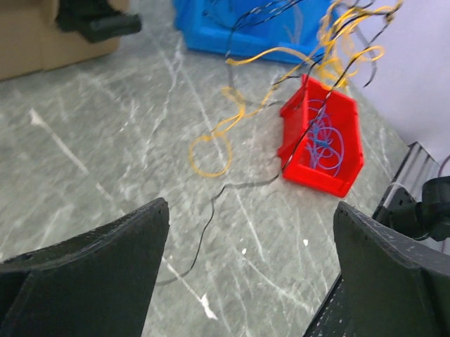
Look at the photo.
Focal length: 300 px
To reach the blue plastic bin at column 252, row 41, the tan case at column 19, row 45 would have to move horizontally in the image, toward the right.
toward the blue plastic bin at column 252, row 41, the camera-relative depth direction for the tan case at column 19, row 45: farther
